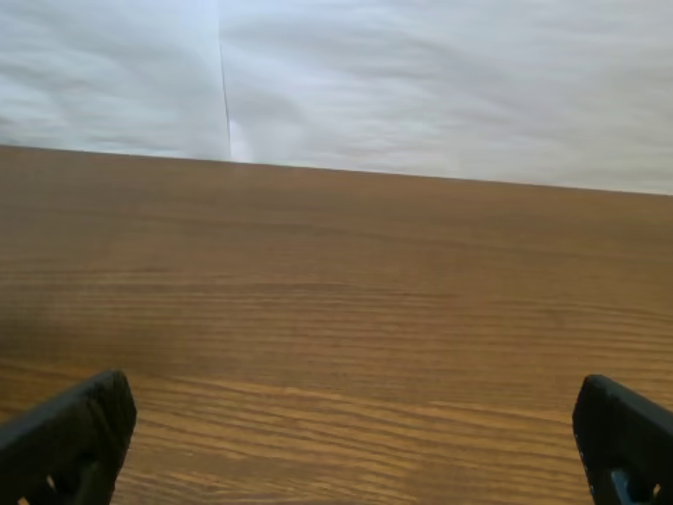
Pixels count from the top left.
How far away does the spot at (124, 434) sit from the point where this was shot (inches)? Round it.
4
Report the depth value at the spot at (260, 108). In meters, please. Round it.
0.61
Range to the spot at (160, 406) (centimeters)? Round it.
30
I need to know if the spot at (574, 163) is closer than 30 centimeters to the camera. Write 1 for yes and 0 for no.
0
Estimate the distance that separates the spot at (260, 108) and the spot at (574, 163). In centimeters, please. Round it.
42
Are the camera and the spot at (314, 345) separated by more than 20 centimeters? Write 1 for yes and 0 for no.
1
